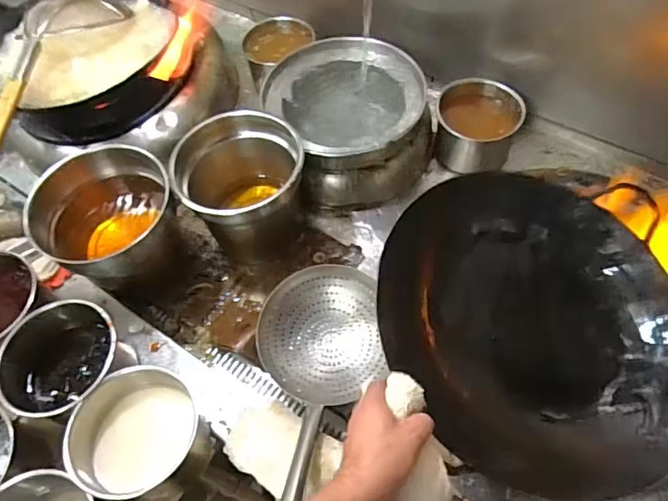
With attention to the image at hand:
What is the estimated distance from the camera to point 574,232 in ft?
2.41

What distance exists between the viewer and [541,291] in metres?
0.73

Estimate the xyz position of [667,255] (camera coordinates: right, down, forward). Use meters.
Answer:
(0.458, 0.007, 0.690)

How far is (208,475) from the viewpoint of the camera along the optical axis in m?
1.03

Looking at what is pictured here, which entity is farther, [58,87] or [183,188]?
[58,87]

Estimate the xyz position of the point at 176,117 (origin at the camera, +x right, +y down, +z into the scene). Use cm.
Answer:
(-33.0, -27.9, 105.6)

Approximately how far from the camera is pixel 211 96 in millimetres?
1113

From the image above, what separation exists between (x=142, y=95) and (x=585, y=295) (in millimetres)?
907

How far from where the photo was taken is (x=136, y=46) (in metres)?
1.05

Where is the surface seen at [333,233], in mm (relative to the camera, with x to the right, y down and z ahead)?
(-1, -32, 967)

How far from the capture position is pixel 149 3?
1.11m

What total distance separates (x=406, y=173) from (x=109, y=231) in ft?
1.86

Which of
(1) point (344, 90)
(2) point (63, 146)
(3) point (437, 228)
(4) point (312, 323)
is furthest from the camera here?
(2) point (63, 146)

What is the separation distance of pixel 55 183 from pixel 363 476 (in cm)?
69.2

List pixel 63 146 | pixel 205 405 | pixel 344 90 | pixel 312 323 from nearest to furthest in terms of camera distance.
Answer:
1. pixel 205 405
2. pixel 312 323
3. pixel 344 90
4. pixel 63 146

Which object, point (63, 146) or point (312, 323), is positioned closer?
point (312, 323)

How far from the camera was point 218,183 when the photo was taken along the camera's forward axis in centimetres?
96.0

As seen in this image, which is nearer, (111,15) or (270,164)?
(270,164)

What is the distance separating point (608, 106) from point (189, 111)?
0.86m

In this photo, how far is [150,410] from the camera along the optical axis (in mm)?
768

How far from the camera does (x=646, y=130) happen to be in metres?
0.97

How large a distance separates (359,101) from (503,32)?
11.90 inches

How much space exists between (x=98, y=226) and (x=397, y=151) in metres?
0.56
